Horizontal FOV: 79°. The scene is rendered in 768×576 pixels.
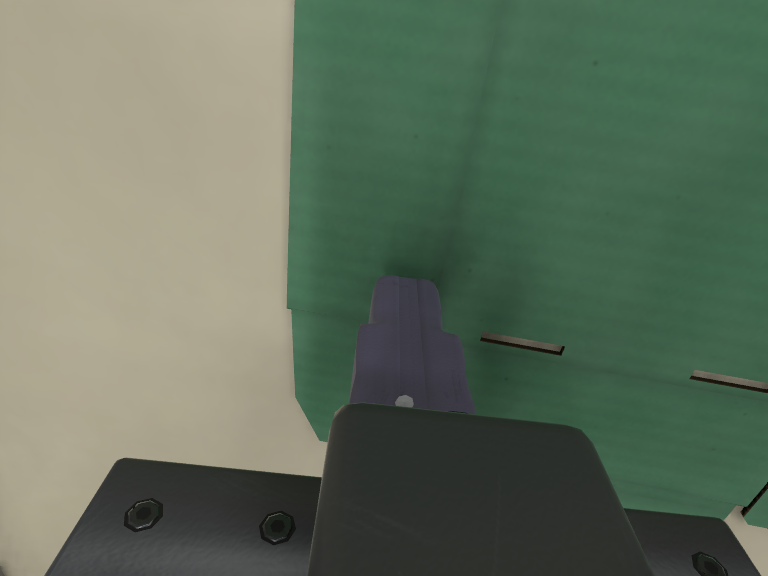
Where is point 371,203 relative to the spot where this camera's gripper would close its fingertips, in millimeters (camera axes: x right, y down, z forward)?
(-10, -37, 3)

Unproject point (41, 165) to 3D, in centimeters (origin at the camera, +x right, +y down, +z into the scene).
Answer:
(-12.7, -4.6, 17.4)

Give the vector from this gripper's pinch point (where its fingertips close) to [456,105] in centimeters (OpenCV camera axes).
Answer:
(1.6, -6.4, -1.6)

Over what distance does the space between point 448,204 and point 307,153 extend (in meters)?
0.050

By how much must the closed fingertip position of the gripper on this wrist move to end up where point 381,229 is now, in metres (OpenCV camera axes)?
(-0.007, -0.029, 0.008)

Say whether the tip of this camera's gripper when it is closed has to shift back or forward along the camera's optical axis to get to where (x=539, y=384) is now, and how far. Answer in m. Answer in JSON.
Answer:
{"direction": "forward", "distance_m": 0.032}

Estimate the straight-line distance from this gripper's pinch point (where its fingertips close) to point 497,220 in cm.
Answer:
4.5

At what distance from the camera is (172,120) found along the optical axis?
6.26 inches

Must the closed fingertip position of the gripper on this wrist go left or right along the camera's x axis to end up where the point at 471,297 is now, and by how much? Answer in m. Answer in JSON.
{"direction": "right", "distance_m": 0.027}

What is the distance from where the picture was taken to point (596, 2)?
12.5 centimetres

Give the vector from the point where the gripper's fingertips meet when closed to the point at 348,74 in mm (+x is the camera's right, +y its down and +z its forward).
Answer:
(-17, -73, -16)

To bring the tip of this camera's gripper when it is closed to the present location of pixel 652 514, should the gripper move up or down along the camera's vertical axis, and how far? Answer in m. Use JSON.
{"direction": "down", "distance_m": 0.027}

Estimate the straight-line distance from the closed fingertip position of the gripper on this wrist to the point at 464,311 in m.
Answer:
0.032

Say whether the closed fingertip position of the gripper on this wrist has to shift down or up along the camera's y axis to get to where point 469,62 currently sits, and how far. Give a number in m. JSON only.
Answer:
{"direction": "up", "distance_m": 0.074}

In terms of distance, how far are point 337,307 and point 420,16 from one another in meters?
0.103

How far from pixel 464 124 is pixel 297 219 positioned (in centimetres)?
6.6

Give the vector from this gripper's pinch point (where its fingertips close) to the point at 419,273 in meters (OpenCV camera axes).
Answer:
(0.007, -0.014, 0.014)

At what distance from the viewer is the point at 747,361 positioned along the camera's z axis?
17.3 centimetres

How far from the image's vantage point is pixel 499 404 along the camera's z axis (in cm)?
19.8

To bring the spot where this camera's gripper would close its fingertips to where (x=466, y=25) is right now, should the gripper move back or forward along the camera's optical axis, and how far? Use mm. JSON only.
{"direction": "back", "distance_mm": 26}
